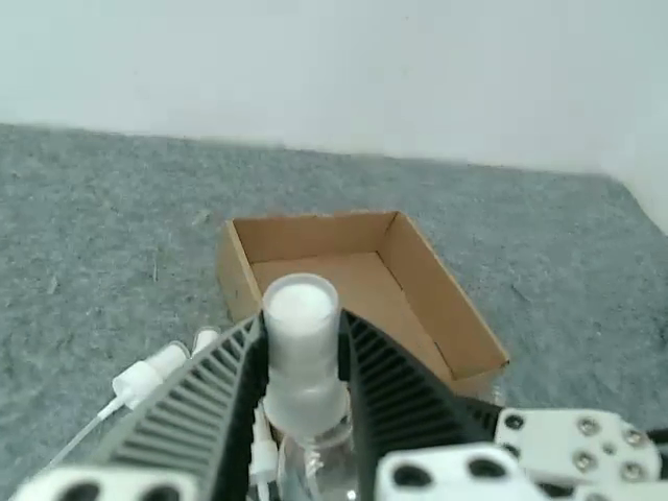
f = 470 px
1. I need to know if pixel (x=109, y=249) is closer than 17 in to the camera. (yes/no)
Yes
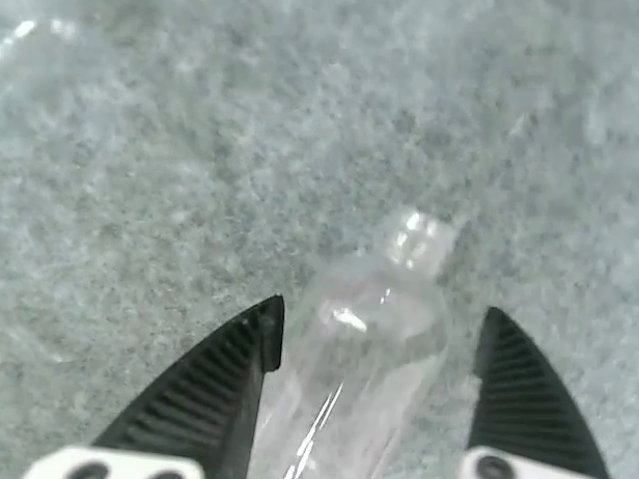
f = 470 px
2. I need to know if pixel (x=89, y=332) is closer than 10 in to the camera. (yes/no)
Yes
